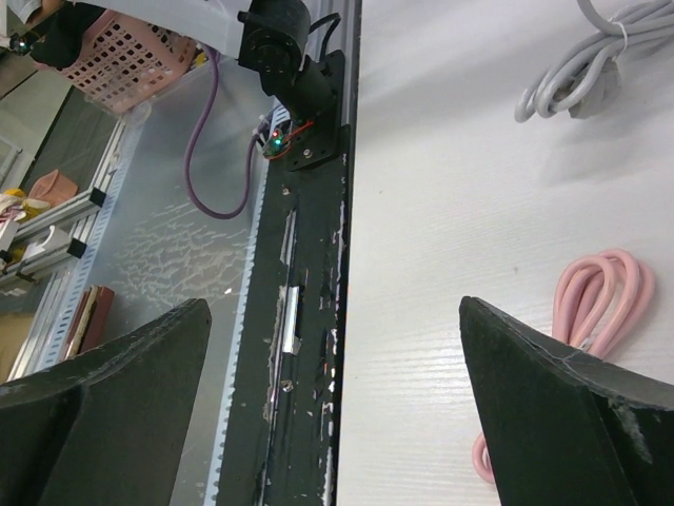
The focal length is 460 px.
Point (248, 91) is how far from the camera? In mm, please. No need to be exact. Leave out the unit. 720
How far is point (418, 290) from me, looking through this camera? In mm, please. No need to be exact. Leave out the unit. 387
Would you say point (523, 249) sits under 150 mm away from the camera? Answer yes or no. No
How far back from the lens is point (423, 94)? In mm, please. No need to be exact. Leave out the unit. 501
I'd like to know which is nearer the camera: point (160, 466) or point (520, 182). point (160, 466)
